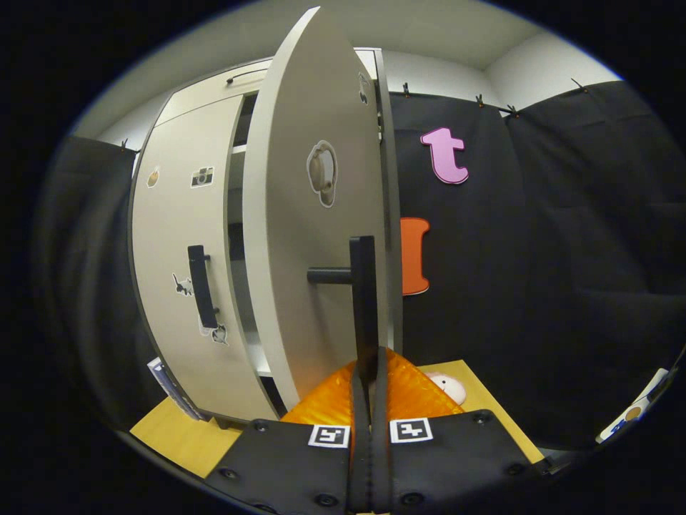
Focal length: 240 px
Prompt: Does pixel 438,124 fall at a range of less than 800 millimetres from the camera? Reply YES or NO.
Response: YES.

Prompt: Find the real distance, not the image one, between pixel 438,124 and pixel 515,276. Tell me briefly.
Response: Straight line: 470 millimetres.

Prompt: Pixel 278,347 is how far from the camera? Tell me briefly.
Response: About 99 millimetres.

